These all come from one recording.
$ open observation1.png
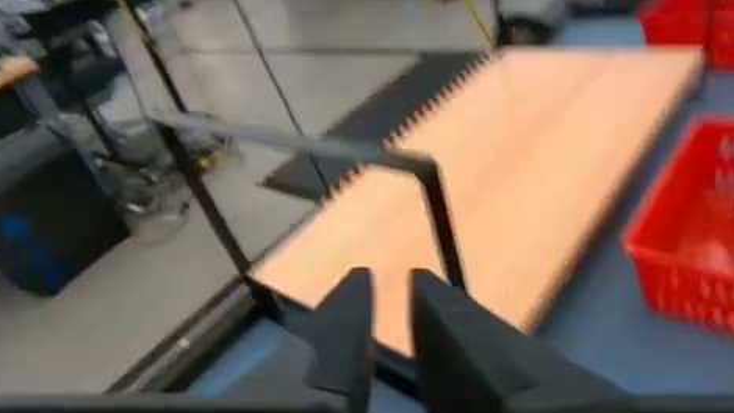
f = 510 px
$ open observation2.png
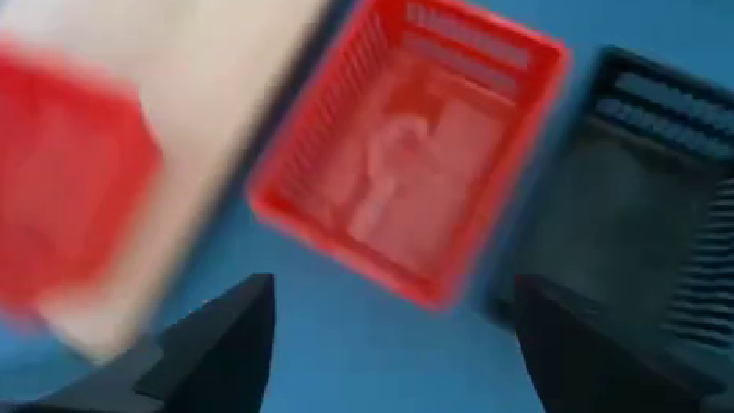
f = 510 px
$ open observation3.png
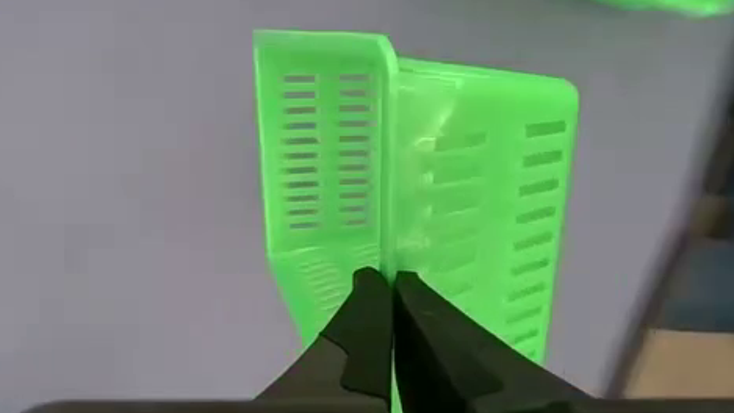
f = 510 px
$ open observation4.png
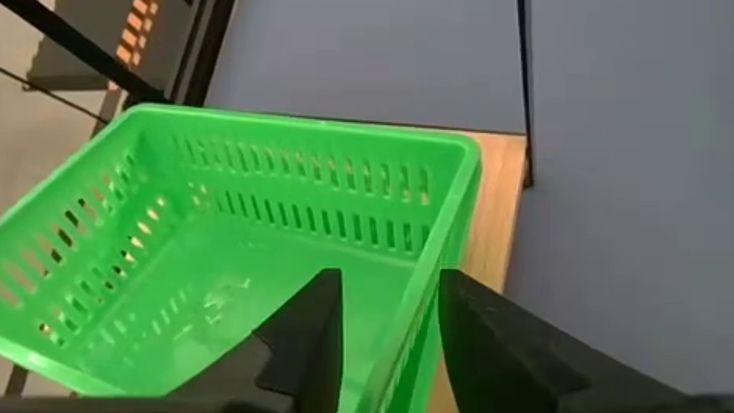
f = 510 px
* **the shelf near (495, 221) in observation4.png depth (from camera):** 20.6 cm
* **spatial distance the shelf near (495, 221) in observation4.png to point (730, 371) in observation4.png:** 10.9 cm
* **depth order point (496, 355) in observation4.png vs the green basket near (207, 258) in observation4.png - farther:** The green basket near (207, 258) in observation4.png
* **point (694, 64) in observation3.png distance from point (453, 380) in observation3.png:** 32.1 cm
